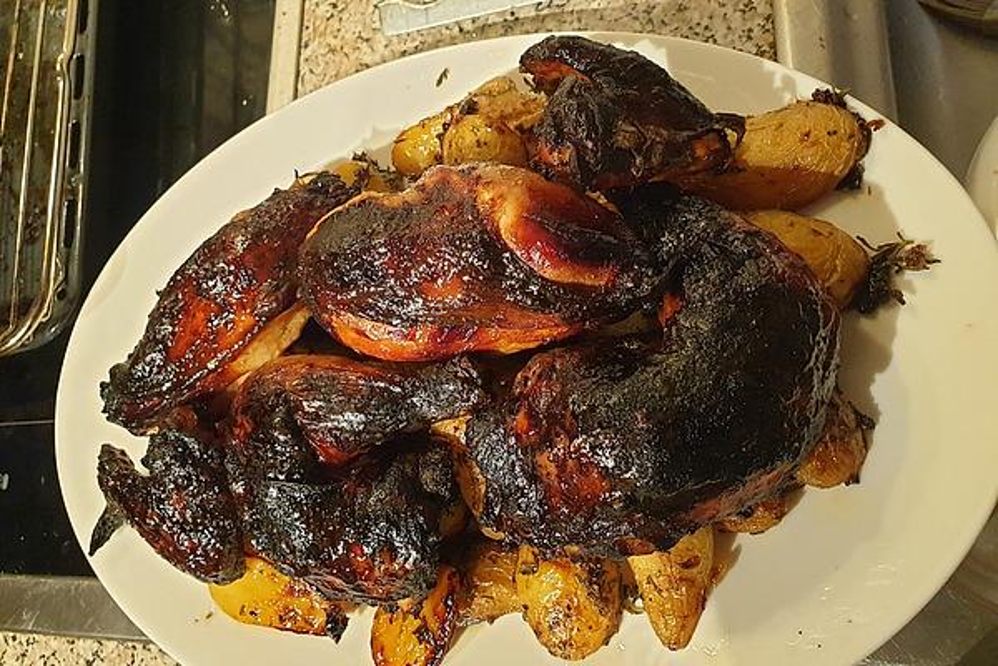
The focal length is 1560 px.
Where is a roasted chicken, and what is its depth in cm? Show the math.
Position in the image: (511, 417)
Edge pixels: (105, 490), (850, 283)
Size in the image = √((850 − 105)² + (490 − 283)²) = 773 px
True size ≈ 31.7 cm
Distance = focal length × true size ÷ size in the image = 1560 × 31.7 ÷ 773 = 64.0 cm
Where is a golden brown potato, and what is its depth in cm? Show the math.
Position in the image: (787, 159)
Edge pixels: (697, 193), (865, 125)
Size in the image = √((865 − 697)² + (193 − 125)²) = 181 px
True size ≈ 8.0 cm
Distance = focal length × true size ÷ size in the image = 1560 × 8.0 ÷ 181 = 69.0 cm
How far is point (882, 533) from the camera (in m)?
0.667
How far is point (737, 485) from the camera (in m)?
0.596
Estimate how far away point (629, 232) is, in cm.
61.5
